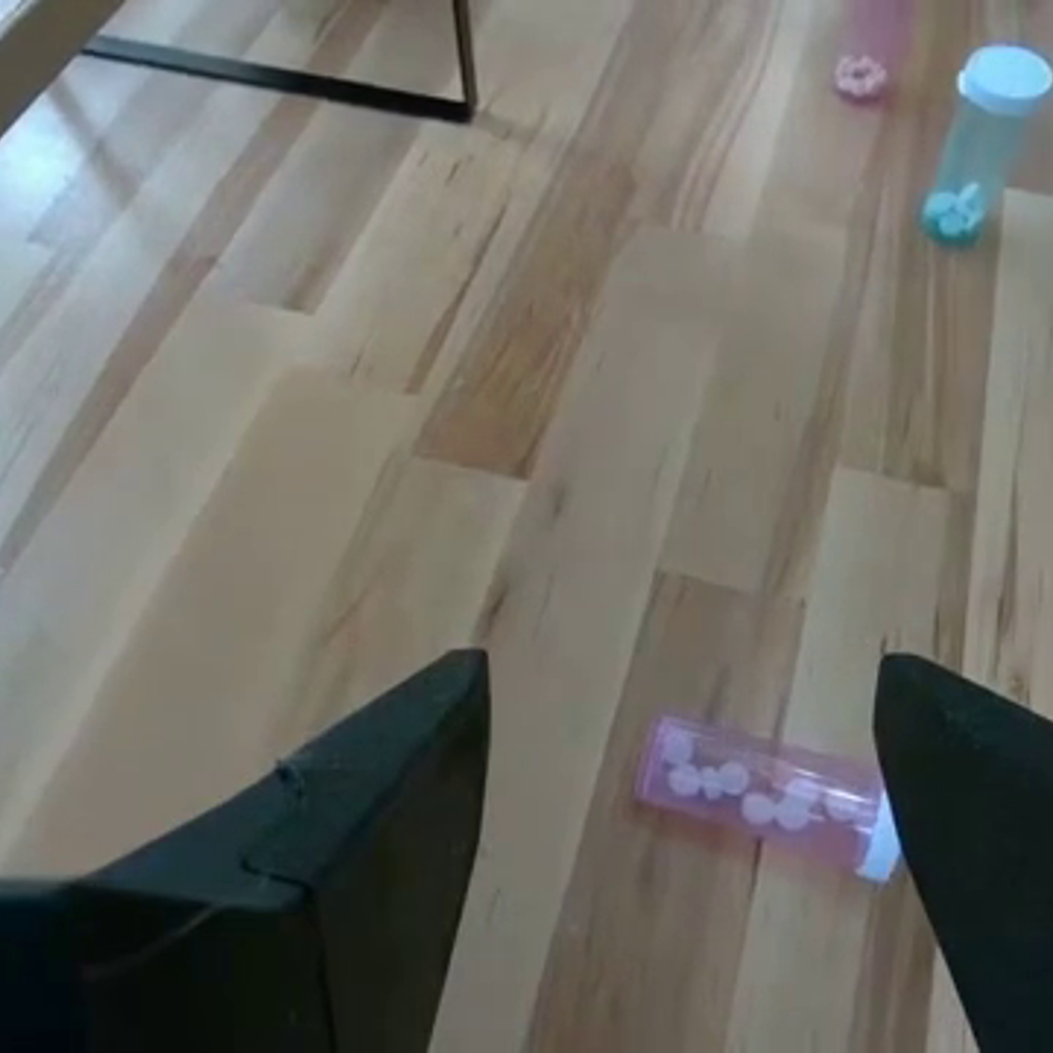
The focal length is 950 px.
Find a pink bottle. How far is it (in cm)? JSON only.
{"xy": [764, 788], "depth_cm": 23.7}
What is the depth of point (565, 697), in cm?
25.4
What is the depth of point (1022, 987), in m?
0.078
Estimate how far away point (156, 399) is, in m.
0.302
